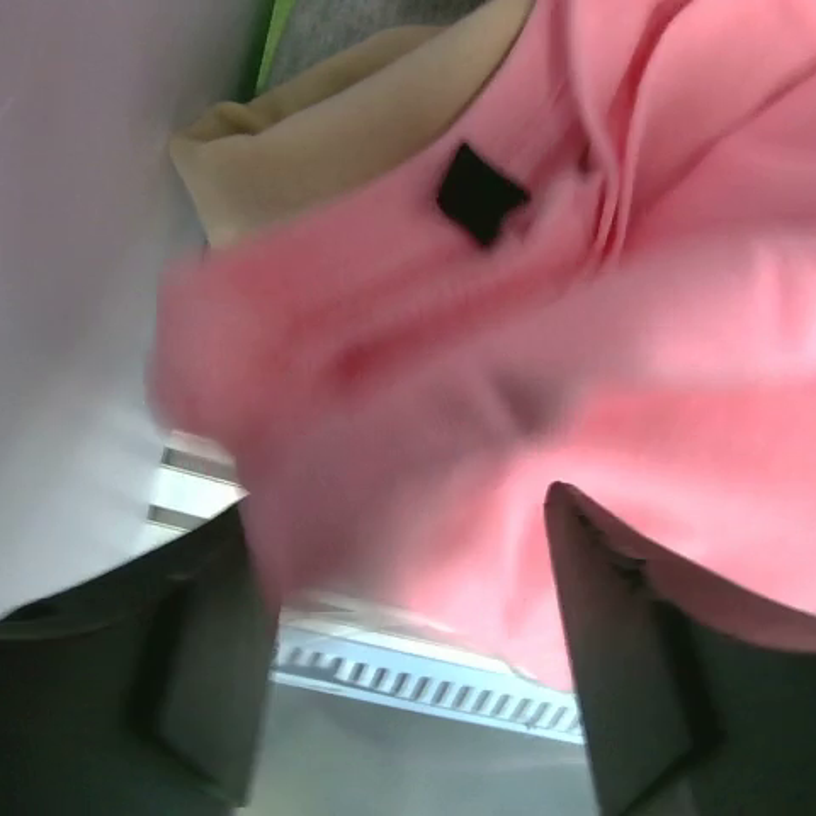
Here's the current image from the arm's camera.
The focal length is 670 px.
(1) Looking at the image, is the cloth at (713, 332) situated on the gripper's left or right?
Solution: right
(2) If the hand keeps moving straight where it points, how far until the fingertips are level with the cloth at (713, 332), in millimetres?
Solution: 35
